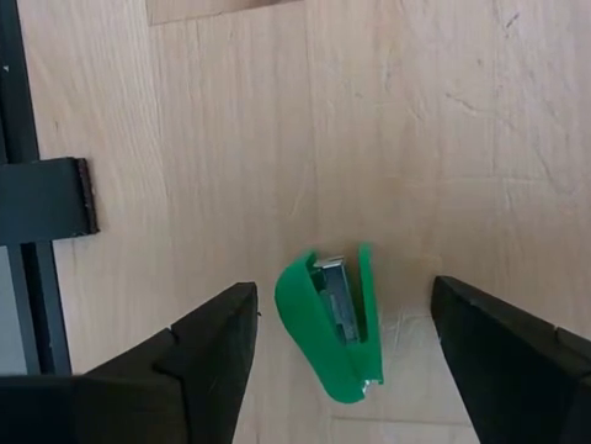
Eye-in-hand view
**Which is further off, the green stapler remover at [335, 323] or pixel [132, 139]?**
Pixel [132, 139] is deeper.

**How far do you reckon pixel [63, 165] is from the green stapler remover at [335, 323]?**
The distance is about 9.6 centimeters.

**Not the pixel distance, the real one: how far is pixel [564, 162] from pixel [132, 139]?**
approx 11.7 centimeters

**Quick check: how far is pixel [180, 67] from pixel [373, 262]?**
My estimate is 7.7 centimeters.

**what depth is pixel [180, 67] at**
The camera is 11.4 centimeters from pixel [180, 67].

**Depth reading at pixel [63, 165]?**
It's 12.5 centimeters away.

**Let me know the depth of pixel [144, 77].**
It's roughly 11.8 centimeters from the lens.

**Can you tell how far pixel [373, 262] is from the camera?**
10.7 centimeters or so.

